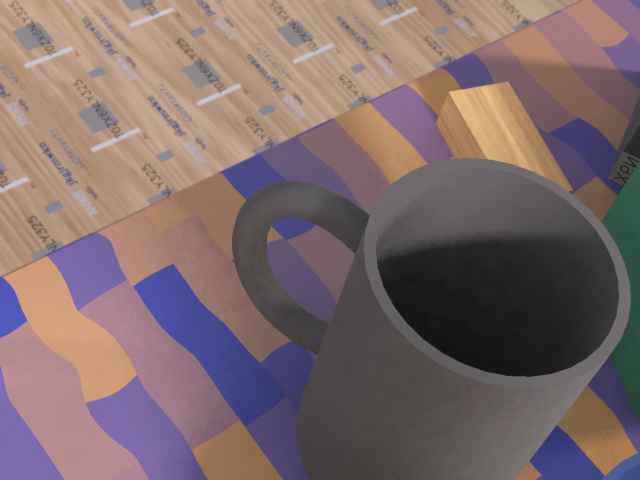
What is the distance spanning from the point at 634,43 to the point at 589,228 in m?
0.212

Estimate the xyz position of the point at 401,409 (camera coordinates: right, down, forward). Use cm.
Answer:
(2.0, 4.2, 29.7)

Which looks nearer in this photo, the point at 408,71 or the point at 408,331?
the point at 408,331

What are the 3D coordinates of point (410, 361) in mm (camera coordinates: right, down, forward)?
(21, 28, 282)

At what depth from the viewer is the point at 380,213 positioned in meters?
0.298

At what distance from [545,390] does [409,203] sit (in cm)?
6.4

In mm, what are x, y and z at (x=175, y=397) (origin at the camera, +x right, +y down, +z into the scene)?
(-43, 47, 363)

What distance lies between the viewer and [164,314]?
37.9 cm

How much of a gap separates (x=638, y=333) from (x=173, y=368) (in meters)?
0.147

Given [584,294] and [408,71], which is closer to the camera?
[584,294]

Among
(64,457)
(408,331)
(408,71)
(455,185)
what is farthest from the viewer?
(408,71)

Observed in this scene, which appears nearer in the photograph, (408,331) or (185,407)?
(408,331)

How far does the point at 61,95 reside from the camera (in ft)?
5.200

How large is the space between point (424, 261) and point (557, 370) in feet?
0.158

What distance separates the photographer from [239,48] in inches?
66.78

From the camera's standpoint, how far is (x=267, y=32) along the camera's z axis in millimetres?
1725

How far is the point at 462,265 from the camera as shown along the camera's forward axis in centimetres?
34.8

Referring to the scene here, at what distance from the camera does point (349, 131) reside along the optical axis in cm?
43.9

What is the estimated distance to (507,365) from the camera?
365 mm

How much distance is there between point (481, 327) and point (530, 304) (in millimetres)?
26

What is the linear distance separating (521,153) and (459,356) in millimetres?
84

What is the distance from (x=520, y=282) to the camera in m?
0.342

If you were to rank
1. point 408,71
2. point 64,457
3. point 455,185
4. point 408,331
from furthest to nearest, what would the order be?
1. point 408,71
2. point 64,457
3. point 455,185
4. point 408,331
